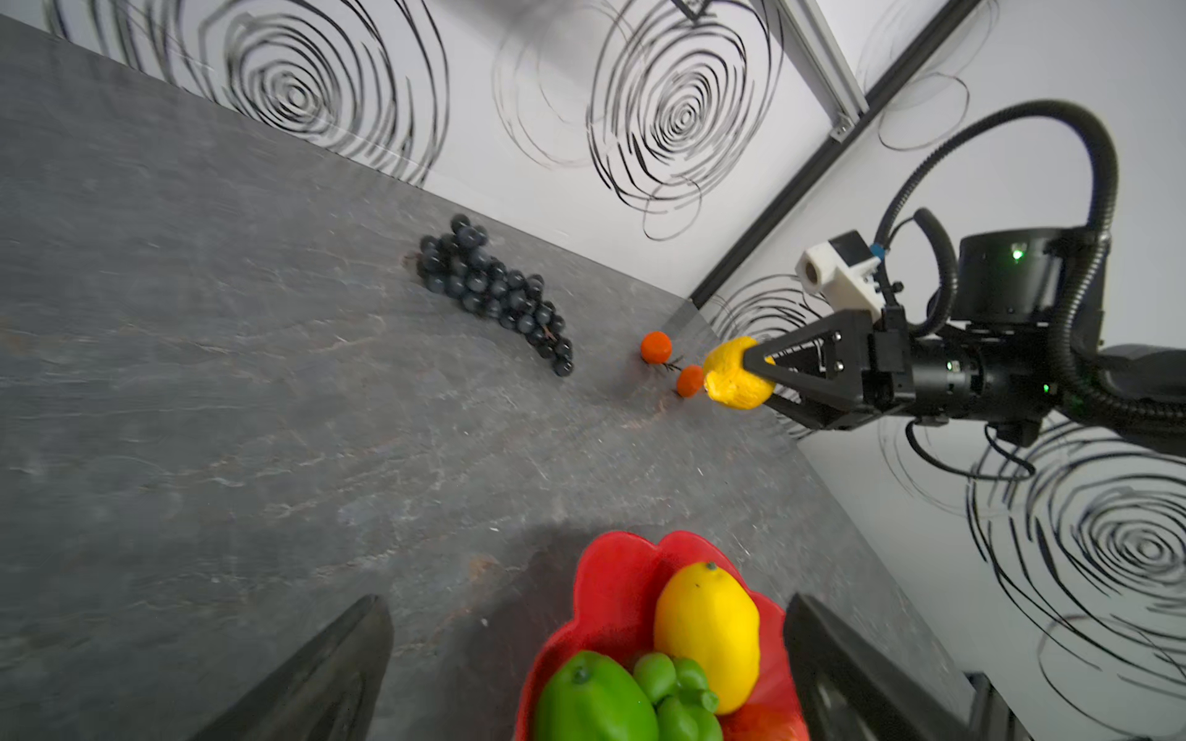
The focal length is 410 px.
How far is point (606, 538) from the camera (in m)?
0.254
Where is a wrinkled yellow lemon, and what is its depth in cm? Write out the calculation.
Location: (735, 375)
Endpoints: (722, 344), (749, 409)
Size in pixels = sqrt((749 - 722)**2 + (409 - 344)**2) = 70 px
Physical size ~ 5.2 cm
Depth = focal length * physical size / size in pixels = 410 * 5.2 / 70 = 30.5 cm
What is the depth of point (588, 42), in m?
0.516
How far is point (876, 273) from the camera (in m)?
0.335
